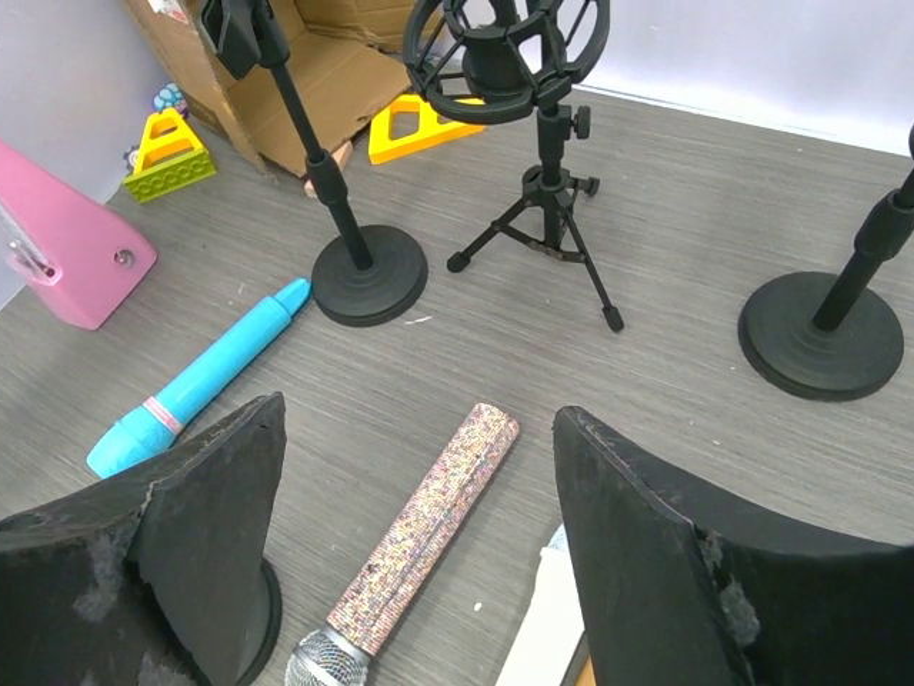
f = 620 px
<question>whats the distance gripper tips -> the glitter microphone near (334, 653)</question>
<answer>289 mm</answer>
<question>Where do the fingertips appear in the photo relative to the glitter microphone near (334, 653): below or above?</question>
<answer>above</answer>
